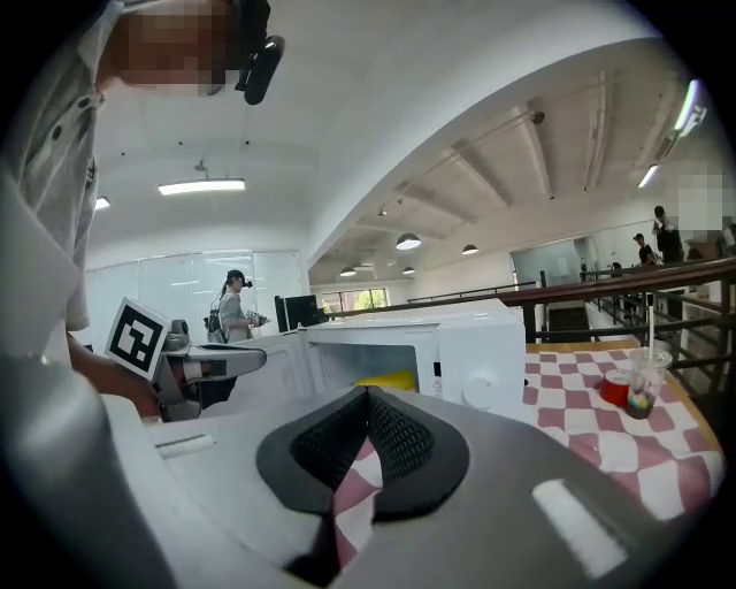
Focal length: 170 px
Ranking the surface at column 335, row 228 and the surface at column 439, row 387 by depth, the farther comes out as the surface at column 335, row 228.
The surface at column 414, row 199 is more remote from the camera than the surface at column 472, row 160 by 1.01 m.
From the viewpoint of this photo, the surface at column 255, row 276 is 2.83 m away.
